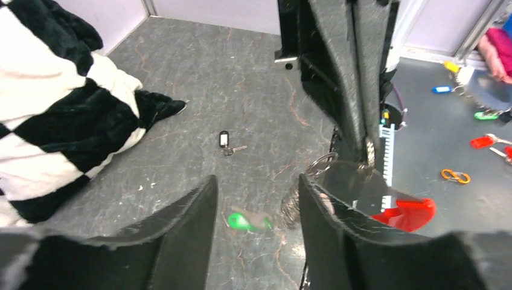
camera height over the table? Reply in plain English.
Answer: It's 0.475 m up.
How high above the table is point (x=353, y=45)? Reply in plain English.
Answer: It's 0.396 m up.
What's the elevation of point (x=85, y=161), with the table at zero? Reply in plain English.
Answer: Its height is 0.086 m.
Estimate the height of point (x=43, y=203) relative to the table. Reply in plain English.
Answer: Its height is 0.053 m.
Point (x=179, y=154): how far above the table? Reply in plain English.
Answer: It's 0.000 m up.
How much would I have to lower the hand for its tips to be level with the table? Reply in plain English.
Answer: The drop is 0.342 m.
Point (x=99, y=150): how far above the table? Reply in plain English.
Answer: It's 0.085 m up.
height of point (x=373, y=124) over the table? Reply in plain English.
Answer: It's 0.372 m up.
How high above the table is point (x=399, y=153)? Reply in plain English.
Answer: Its height is 0.000 m.
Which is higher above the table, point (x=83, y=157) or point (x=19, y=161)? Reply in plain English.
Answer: It's point (x=19, y=161).
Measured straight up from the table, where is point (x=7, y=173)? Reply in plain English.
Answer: It's 0.117 m up.
